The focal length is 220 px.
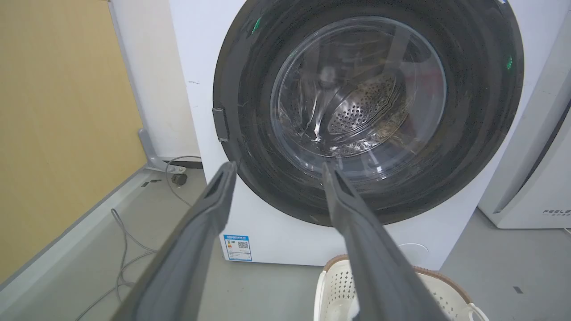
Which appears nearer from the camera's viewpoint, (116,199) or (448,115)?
(448,115)

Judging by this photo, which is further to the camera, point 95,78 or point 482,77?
point 95,78

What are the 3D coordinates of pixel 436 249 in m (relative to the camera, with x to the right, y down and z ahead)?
(0.396, 0.242, 0.540)

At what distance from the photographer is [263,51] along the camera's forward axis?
1.129ft

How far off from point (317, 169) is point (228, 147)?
195 millimetres

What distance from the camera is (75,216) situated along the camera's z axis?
73.0cm

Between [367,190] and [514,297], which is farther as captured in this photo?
[514,297]

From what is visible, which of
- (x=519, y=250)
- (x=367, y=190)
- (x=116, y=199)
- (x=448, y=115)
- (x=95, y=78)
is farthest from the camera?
(x=116, y=199)

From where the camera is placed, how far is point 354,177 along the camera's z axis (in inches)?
18.15

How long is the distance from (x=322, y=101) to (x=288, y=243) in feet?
1.222

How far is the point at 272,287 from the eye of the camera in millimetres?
591

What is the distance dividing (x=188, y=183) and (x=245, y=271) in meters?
0.574

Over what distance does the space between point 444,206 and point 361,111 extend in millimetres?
286

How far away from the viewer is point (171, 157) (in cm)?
112.9

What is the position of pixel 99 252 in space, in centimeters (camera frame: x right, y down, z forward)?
(-62.5, 33.4, 71.8)

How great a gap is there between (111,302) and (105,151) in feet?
1.792

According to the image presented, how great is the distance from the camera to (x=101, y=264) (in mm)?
679

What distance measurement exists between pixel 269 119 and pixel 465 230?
2.662 ft

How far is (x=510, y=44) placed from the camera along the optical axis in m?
0.280

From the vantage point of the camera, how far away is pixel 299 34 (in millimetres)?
340

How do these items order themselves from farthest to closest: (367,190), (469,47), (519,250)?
(519,250)
(367,190)
(469,47)

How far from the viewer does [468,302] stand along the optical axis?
39.6 centimetres

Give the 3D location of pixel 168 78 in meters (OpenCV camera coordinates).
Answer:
(-0.491, -0.330, 0.929)
